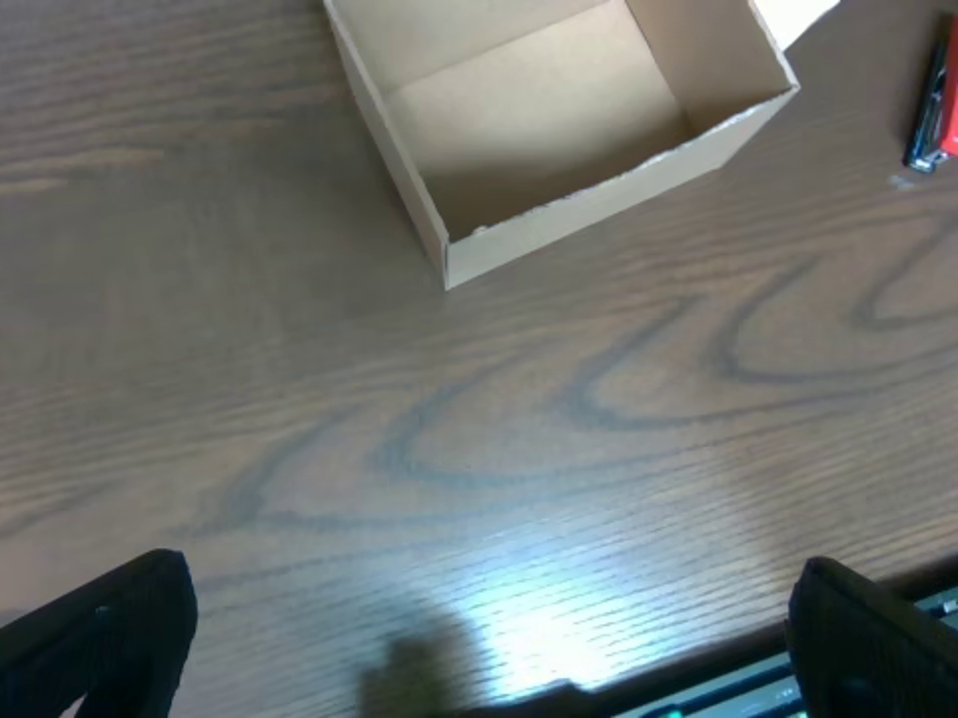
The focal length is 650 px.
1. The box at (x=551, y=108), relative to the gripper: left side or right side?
Right, judging by the image.
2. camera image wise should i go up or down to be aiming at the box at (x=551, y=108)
In the picture, up.
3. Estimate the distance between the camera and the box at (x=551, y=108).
Approximately 40.8 centimetres.
